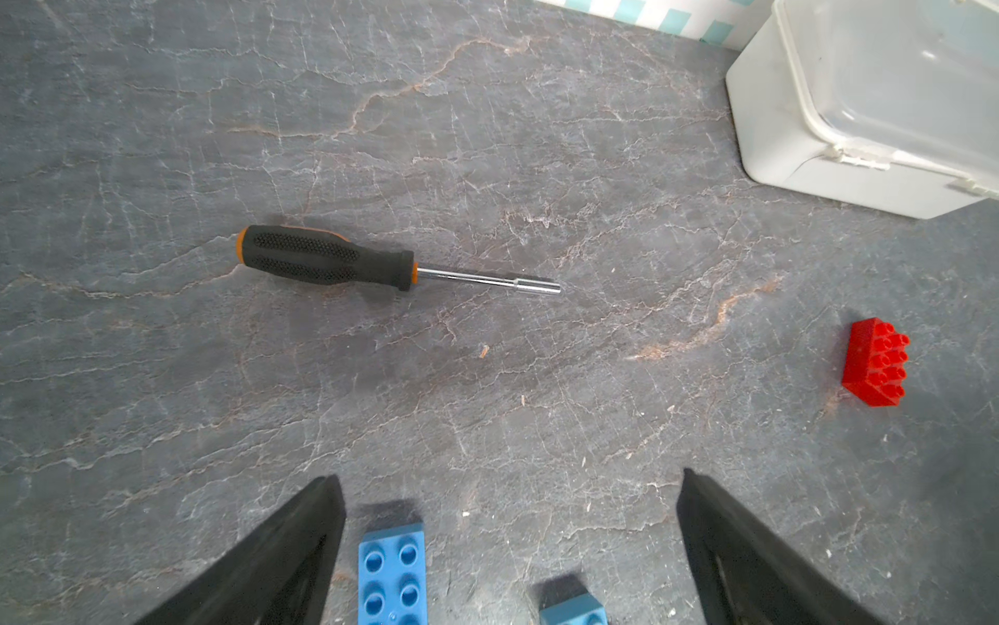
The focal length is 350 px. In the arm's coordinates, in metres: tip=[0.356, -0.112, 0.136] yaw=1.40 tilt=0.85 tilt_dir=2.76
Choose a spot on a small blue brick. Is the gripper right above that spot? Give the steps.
Small blue brick: at (393, 550)
Spot straight below the gripper: (456, 472)
Offset right in the picture ≈ -0.032 m
Offset up in the picture ≈ -0.032 m
Picture right, in the arm's axes = (cos(yaw), sin(yaw)) = (cos(1.40), sin(1.40)) = (0.170, 0.985)
Picture up, in the arm's axes = (-sin(yaw), cos(yaw)) = (-0.985, 0.170)
Move = offset right · picture right + offset up · picture up = -0.032 · (0.170, 0.985) + (-0.032) · (-0.985, 0.170) = (0.026, -0.037) m
Goal = tip + move = (0.356, -0.112) + (0.026, -0.037) = (0.382, -0.149) m
Distance to move = √(0.026² + (-0.037)²) = 0.045 m
Lined up (within 0.02 m)? 0.045 ≥ 0.02, so no
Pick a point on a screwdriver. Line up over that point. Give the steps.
Screwdriver: at (307, 254)
Spot straight below the gripper: (456, 472)
Offset right in the picture ≈ -0.092 m
Offset up in the picture ≈ 0.107 m
Picture right, in the arm's axes = (cos(yaw), sin(yaw)) = (cos(1.40), sin(1.40)) = (0.170, 0.985)
Picture up, in the arm's axes = (-sin(yaw), cos(yaw)) = (-0.985, 0.170)
Move = offset right · picture right + offset up · picture up = -0.092 · (0.170, 0.985) + 0.107 · (-0.985, 0.170) = (-0.121, -0.072) m
Goal = tip + move = (0.356, -0.112) + (-0.121, -0.072) = (0.235, -0.184) m
Distance to move = √((-0.121)² + (-0.072)²) = 0.141 m
Lined up to begin with (within 0.02 m)? 0.141 ≥ 0.02, so no
